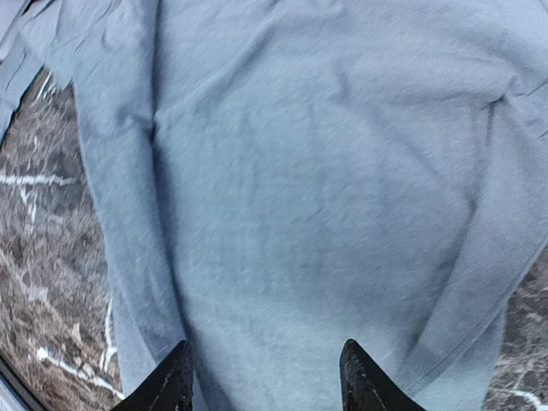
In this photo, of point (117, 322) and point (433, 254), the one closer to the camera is point (433, 254).
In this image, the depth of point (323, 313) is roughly 15.3 cm.
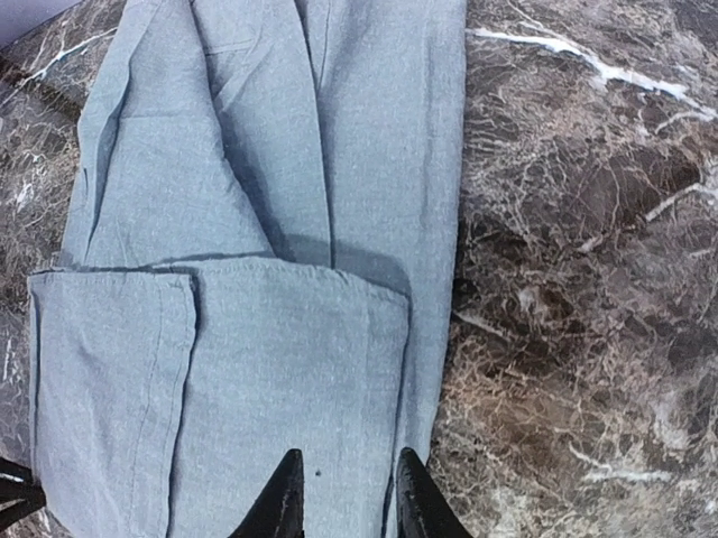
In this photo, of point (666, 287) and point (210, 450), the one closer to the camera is point (666, 287).
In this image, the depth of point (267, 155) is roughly 18.3 cm.
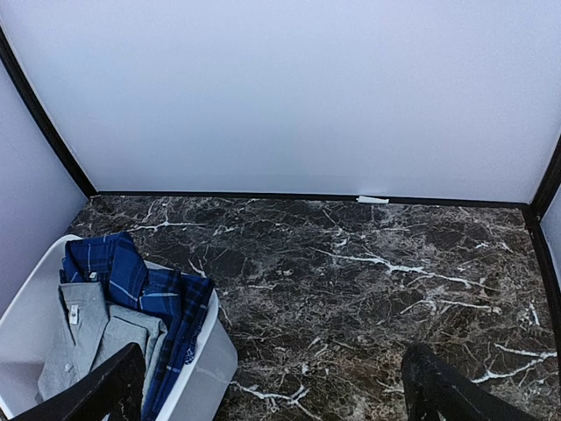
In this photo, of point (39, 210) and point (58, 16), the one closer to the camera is point (58, 16).
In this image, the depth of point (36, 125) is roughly 63.9 cm.
